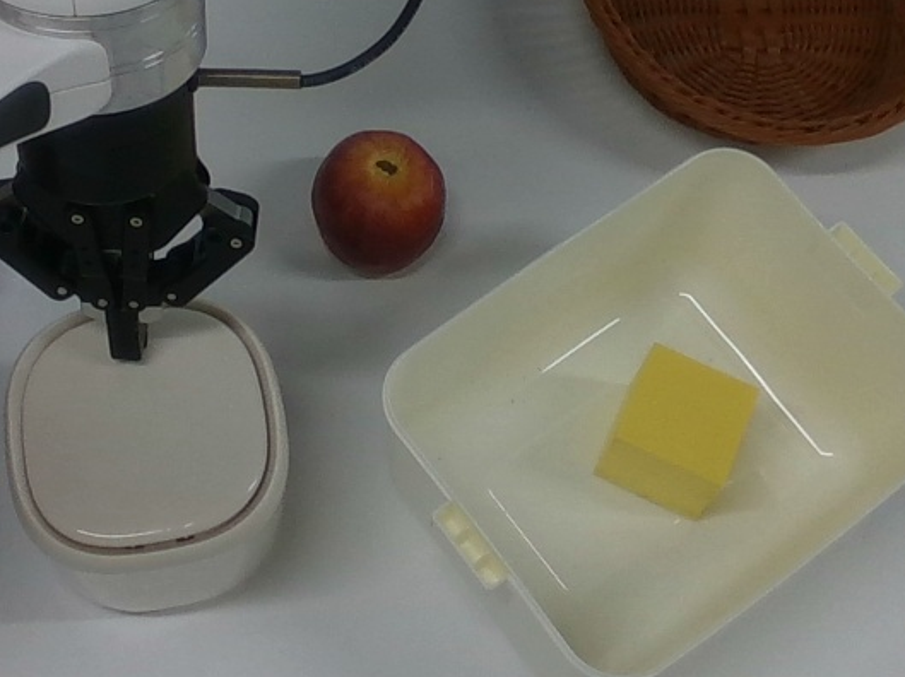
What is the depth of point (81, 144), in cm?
58.8
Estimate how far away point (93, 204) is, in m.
0.611
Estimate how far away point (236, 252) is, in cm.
66.1
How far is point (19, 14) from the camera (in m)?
0.539
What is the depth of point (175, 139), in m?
0.609
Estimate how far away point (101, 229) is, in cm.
65.9
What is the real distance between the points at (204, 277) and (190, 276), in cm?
0.6
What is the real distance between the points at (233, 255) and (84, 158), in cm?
9.7
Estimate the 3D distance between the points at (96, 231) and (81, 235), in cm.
1.1
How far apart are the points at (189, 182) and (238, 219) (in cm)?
3.5
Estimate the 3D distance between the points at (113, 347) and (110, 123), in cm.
16.4
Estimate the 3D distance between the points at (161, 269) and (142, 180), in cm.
9.4
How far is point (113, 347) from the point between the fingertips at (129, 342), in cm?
1.6
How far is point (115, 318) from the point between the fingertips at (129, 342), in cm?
3.3
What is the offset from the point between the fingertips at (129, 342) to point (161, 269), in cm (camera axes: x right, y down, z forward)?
2.0, -3.6, -3.8
